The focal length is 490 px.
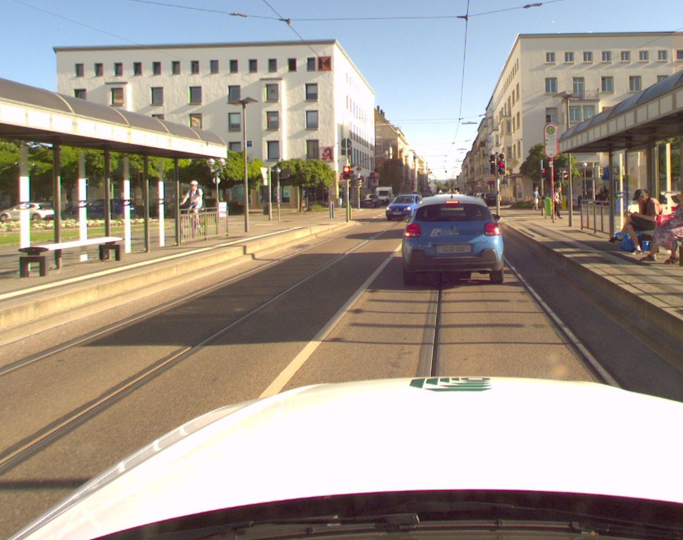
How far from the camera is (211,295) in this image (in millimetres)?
8637

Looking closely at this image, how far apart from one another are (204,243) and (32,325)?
784 cm

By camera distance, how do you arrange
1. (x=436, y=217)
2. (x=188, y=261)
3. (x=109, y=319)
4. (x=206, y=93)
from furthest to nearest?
1. (x=206, y=93)
2. (x=188, y=261)
3. (x=436, y=217)
4. (x=109, y=319)

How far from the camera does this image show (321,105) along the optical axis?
52342 mm

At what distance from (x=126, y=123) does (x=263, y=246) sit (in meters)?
5.21

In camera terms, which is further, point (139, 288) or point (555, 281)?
point (139, 288)

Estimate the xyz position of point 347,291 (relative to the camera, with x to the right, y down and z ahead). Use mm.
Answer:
(150, 313, 7936)

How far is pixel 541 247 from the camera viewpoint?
10.7 meters

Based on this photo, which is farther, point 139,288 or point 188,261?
point 188,261

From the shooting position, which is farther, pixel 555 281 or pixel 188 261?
pixel 188 261

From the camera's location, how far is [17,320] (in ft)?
22.1

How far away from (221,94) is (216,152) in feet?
149

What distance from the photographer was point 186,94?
181 feet

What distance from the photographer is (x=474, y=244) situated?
758 centimetres

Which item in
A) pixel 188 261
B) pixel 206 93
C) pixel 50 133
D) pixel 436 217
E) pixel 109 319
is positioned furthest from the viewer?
pixel 206 93

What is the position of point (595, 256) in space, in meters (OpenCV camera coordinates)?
(4.38, -0.17, 7.88)

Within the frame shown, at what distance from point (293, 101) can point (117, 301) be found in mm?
48415

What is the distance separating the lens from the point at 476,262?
7.56 m

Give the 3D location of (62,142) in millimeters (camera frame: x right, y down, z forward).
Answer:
(-4955, -2362, 9979)

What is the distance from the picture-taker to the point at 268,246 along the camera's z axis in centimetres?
1434

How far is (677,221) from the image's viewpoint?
709cm

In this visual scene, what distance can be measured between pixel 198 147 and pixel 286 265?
3.40m

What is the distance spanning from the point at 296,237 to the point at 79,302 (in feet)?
31.1
